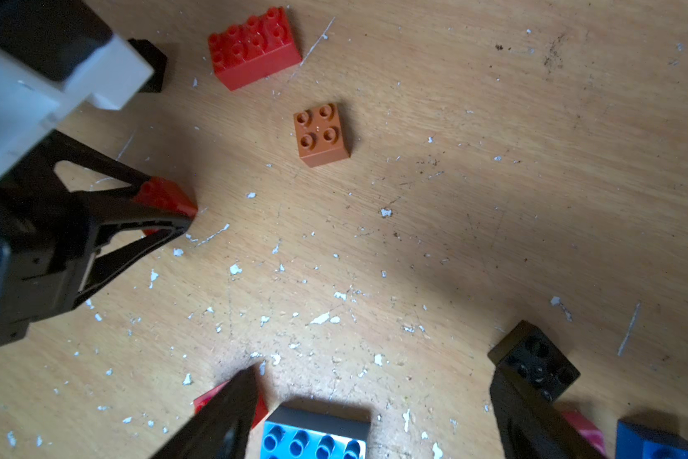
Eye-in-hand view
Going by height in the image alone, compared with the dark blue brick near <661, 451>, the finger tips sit higher.
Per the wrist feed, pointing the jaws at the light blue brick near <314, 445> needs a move down.
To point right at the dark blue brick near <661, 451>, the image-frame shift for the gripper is down.
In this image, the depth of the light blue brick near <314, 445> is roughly 16.3 centimeters.
